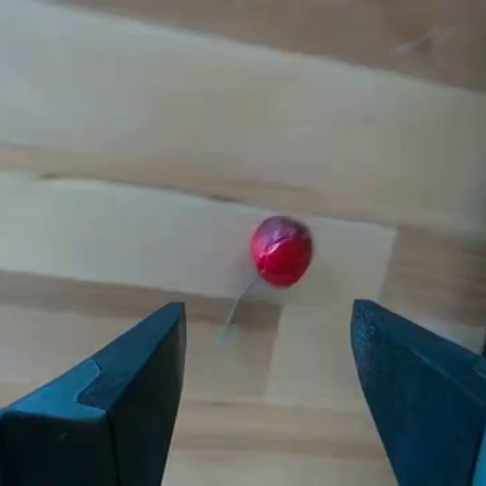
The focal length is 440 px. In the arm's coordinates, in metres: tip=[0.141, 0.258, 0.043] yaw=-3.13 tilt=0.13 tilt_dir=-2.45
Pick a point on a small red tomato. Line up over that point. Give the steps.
Small red tomato: at (282, 247)
Where the gripper would land: (241, 252)
Gap right in the image: about 0.013 m
Gap up in the image: about 0.005 m
Image right, in the arm's axes = (cos(yaw), sin(yaw)) = (cos(-3.13), sin(-3.13)) = (-1.000, -0.012)
Image up, in the arm's axes = (-sin(yaw), cos(yaw)) = (0.012, -1.000)
Move = gap right * image right + gap up * image up = 0.013 * (-1.000, -0.012) + 0.005 * (0.012, -1.000) = (-0.013, -0.005) m
Target = tip + move = (0.141, 0.258) + (-0.013, -0.005) = (0.128, 0.253) m
Length of the move = sqrt((-0.013)^2 + (-0.005)^2) = 0.014 m
Already lined up (within 0.02 m)? 0.014 < 0.02, so yes
